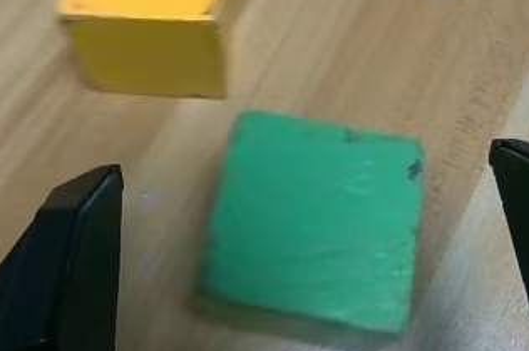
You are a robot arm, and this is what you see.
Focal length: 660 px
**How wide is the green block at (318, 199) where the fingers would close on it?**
roughly 39 mm

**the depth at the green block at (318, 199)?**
roughly 131 mm

